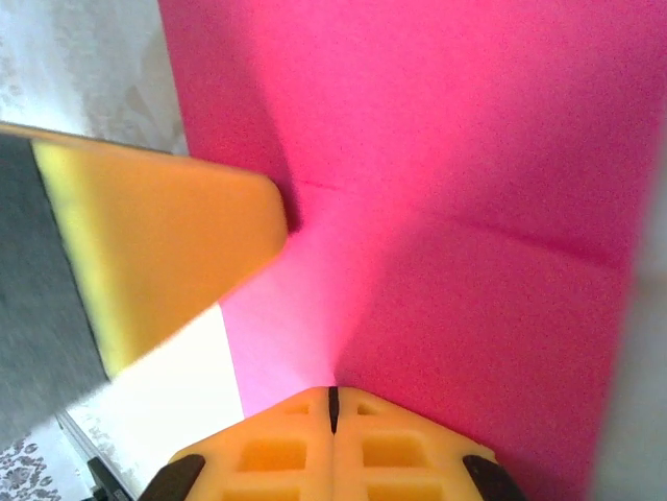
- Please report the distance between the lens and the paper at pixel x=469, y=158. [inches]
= 2.2
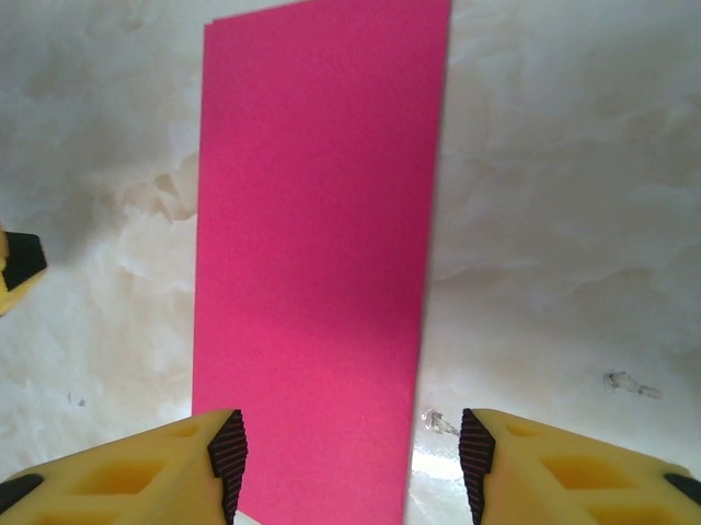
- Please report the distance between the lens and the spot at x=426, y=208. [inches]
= 5.3
